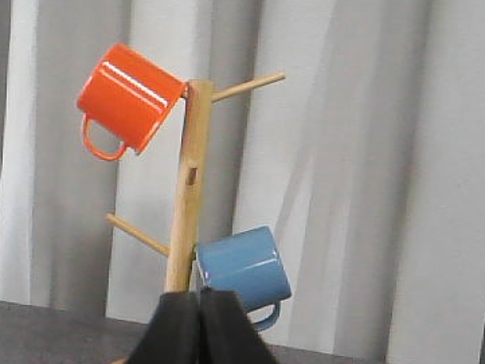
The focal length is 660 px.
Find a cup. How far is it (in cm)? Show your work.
Pixel: (129, 94)
Opposite edges: (86, 84), (156, 129)
Apparent size = sqrt((156 - 86)^2 + (129 - 84)^2) = 83 px
Real size: about 6.7 cm
Distance from the camera = focal length * real size / apparent size = 660 * 6.7 / 83 = 53.3 cm
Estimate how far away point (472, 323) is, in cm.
69.5
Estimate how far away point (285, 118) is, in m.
0.680
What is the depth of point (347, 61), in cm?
65.6
